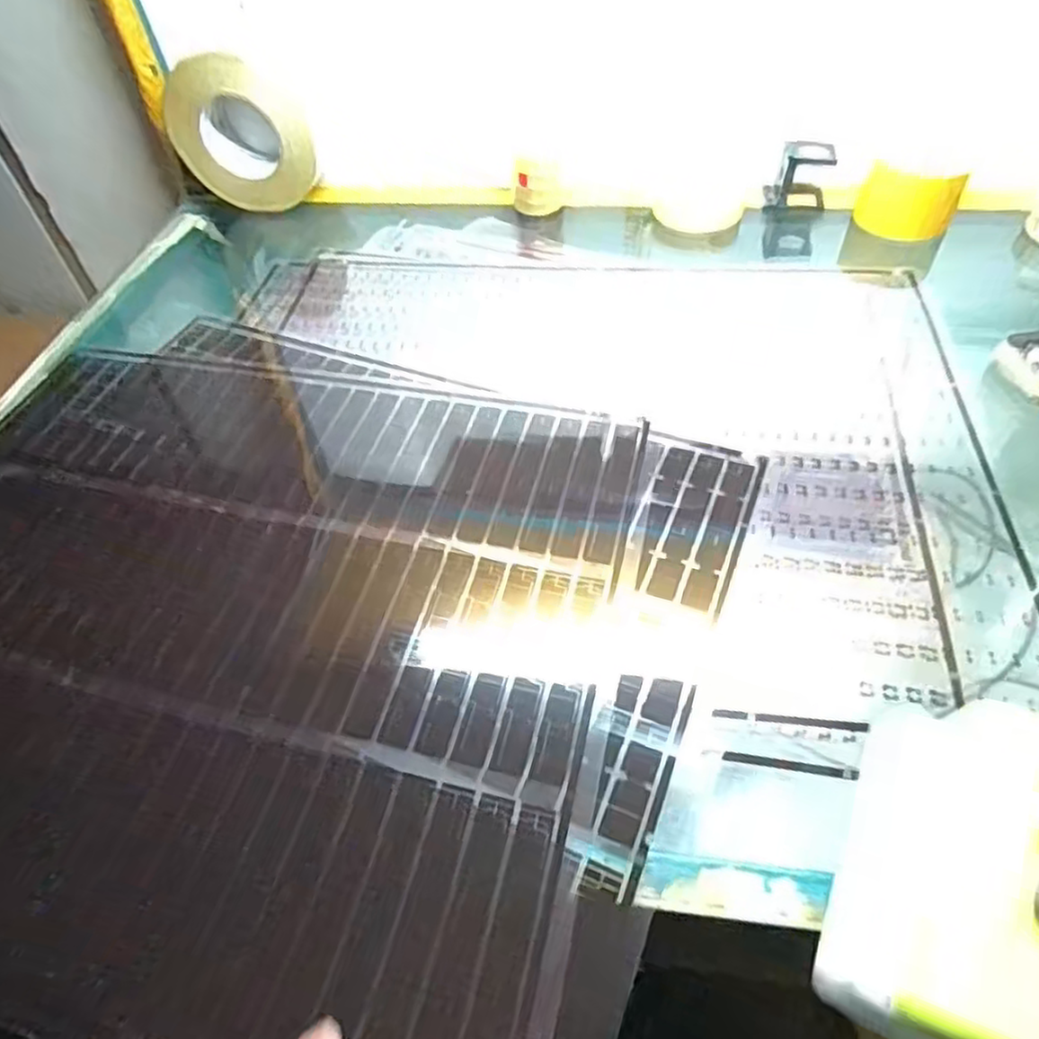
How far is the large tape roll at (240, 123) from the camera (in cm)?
66.1
